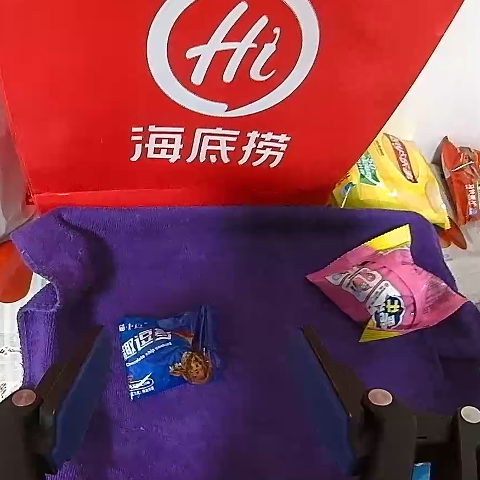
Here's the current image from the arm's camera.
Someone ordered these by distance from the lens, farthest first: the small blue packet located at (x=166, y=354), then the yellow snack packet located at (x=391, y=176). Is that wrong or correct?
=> wrong
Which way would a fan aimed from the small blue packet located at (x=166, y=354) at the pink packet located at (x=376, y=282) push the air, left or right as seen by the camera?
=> right
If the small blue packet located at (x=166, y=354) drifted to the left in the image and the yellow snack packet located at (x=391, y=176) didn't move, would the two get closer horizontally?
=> no
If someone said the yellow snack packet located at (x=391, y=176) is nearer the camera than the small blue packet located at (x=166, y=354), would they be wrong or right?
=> wrong
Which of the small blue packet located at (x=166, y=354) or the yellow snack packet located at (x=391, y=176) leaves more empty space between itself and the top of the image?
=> the small blue packet
